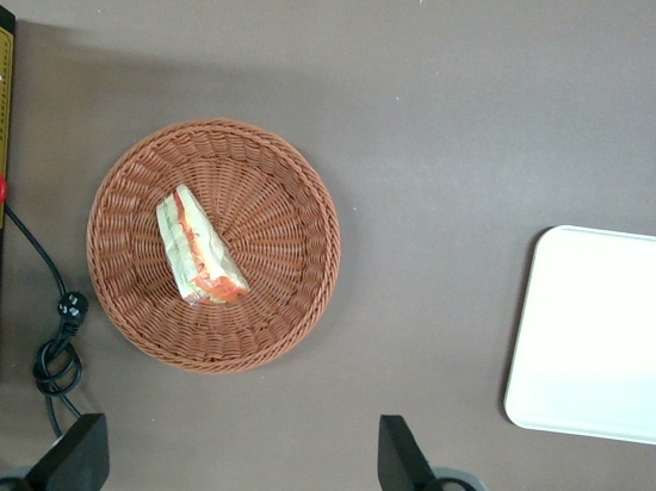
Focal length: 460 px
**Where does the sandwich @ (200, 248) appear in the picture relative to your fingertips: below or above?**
The sandwich @ (200, 248) appears above the fingertips in the picture.

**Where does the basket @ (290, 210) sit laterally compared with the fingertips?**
1.0 in to the right, approximately.

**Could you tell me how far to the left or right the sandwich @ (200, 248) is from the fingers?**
2.7 in to the left or so.

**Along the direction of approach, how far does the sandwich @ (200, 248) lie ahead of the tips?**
Around 12.9 in forward.

